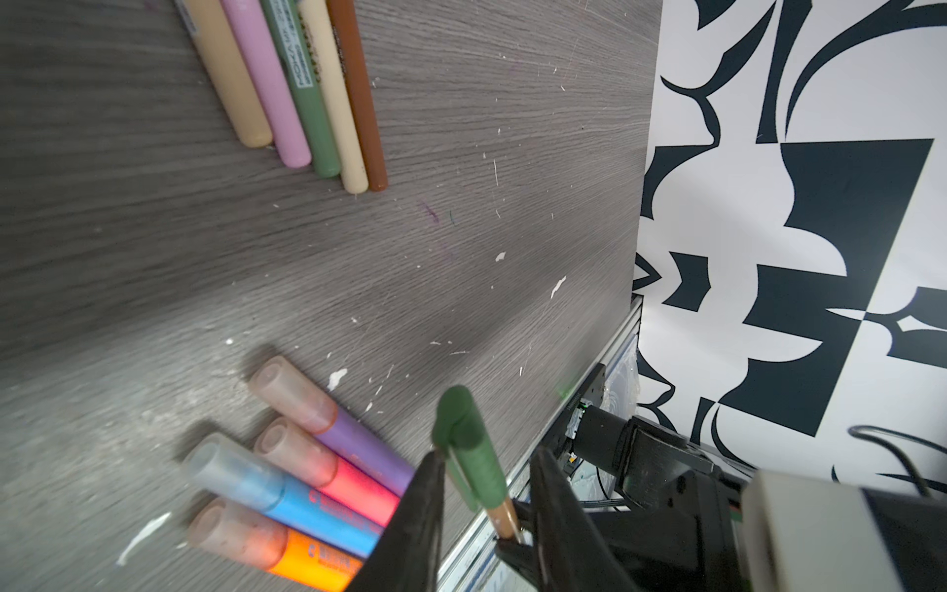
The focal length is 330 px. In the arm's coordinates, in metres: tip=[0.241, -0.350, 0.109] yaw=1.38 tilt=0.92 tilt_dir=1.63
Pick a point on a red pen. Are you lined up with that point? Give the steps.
Red pen: at (287, 447)
Spot straight below the gripper: (463, 461)
Error right in the image ~ -0.019 m
Error up in the image ~ -0.023 m (as if seen from straight overhead; perspective puts the point's pixel above the landing spot)
Image right, in the arm's axes = (cos(yaw), sin(yaw)) = (cos(1.38), sin(1.38)) = (0.190, 0.982)
Image up, in the arm's axes = (-sin(yaw), cos(yaw)) = (-0.982, 0.190)
Move = error right * image right + error up * image up = -0.019 * (0.190, 0.982) + (-0.023) * (-0.982, 0.190) = (0.019, -0.023) m
Goal = tip + move = (0.241, -0.350) + (0.019, -0.023) = (0.260, -0.373) m
Distance to move = sqrt(0.019**2 + (-0.023)**2) = 0.030 m
Lined up (within 0.02 m)? 0.030 >= 0.02, so no
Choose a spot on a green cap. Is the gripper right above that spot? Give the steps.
Green cap: at (458, 434)
Spot straight below the gripper: (463, 461)
Error right in the image ~ -0.002 m
Error up in the image ~ 0.011 m
Image right, in the arm's axes = (cos(yaw), sin(yaw)) = (cos(1.38), sin(1.38)) = (0.190, 0.982)
Image up, in the arm's axes = (-sin(yaw), cos(yaw)) = (-0.982, 0.190)
Move = error right * image right + error up * image up = -0.002 * (0.190, 0.982) + 0.011 * (-0.982, 0.190) = (-0.011, 0.000) m
Goal = tip + move = (0.241, -0.350) + (-0.011, 0.000) = (0.230, -0.350) m
Distance to move = sqrt((-0.011)**2 + 0.000**2) = 0.011 m
Lined up (within 0.02 m)? 0.011 < 0.02, so yes
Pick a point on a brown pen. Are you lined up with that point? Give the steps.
Brown pen: at (343, 23)
Spot straight below the gripper: (463, 461)
Error right in the image ~ 0.021 m (as if seen from straight overhead; perspective puts the point's pixel left of the landing spot)
Error up in the image ~ 0.129 m
Image right, in the arm's axes = (cos(yaw), sin(yaw)) = (cos(1.38), sin(1.38)) = (0.190, 0.982)
Image up, in the arm's axes = (-sin(yaw), cos(yaw)) = (-0.982, 0.190)
Move = error right * image right + error up * image up = 0.021 * (0.190, 0.982) + 0.129 * (-0.982, 0.190) = (-0.123, 0.045) m
Goal = tip + move = (0.241, -0.350) + (-0.123, 0.045) = (0.118, -0.305) m
Distance to move = sqrt((-0.123)**2 + 0.045**2) = 0.131 m
Lined up (within 0.02 m)? 0.131 >= 0.02, so no
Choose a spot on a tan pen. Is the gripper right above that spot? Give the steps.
Tan pen: at (258, 130)
Spot straight below the gripper: (463, 461)
Error right in the image ~ -0.012 m
Error up in the image ~ 0.090 m
Image right, in the arm's axes = (cos(yaw), sin(yaw)) = (cos(1.38), sin(1.38)) = (0.190, 0.982)
Image up, in the arm's axes = (-sin(yaw), cos(yaw)) = (-0.982, 0.190)
Move = error right * image right + error up * image up = -0.012 * (0.190, 0.982) + 0.090 * (-0.982, 0.190) = (-0.091, 0.005) m
Goal = tip + move = (0.241, -0.350) + (-0.091, 0.005) = (0.150, -0.345) m
Distance to move = sqrt((-0.091)**2 + 0.005**2) = 0.091 m
Lined up (within 0.02 m)? 0.091 >= 0.02, so no
